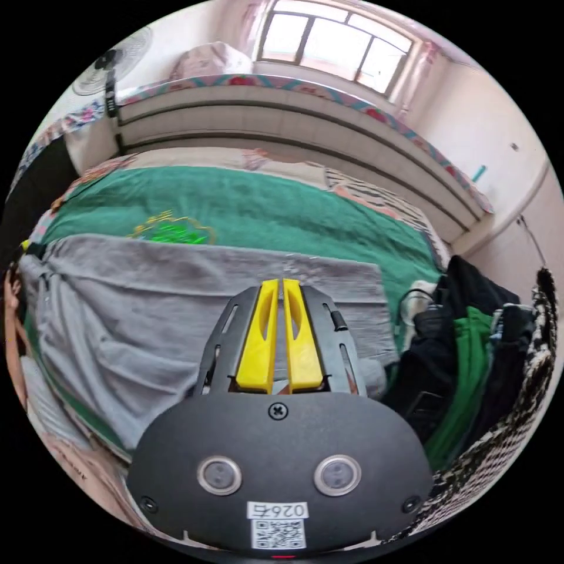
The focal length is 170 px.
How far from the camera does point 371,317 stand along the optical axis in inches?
11.92

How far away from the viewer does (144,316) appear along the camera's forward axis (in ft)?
0.739

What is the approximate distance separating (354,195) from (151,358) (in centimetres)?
70.1

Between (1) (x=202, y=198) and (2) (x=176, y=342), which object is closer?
(2) (x=176, y=342)

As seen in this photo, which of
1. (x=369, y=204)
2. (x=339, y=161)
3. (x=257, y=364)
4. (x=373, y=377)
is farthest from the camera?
(x=339, y=161)

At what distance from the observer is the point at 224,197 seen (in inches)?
14.31

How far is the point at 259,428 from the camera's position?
4.0 cm

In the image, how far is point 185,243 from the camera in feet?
0.992

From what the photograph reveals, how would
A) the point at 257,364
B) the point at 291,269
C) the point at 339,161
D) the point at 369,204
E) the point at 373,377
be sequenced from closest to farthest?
the point at 257,364 < the point at 373,377 < the point at 291,269 < the point at 369,204 < the point at 339,161

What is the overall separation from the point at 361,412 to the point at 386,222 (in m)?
0.571

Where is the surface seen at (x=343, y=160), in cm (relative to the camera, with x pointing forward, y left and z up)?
(90.3, -43.4, 87.9)

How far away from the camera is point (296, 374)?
0.201 feet

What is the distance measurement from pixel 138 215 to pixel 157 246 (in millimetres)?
168

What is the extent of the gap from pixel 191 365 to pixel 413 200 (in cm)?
179.5

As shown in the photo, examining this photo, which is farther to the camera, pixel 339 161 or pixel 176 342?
pixel 339 161

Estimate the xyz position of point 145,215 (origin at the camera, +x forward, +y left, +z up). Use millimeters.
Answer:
(314, 345, 181)

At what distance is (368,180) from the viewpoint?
1011mm

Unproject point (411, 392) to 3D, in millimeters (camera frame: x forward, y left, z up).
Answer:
(185, -211, -169)

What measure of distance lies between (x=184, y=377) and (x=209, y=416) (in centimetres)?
22.7

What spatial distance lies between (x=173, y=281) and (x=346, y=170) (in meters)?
1.274

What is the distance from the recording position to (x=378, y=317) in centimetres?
30.5

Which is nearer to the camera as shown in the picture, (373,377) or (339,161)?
(373,377)

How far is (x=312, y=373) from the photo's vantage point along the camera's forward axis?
0.062m
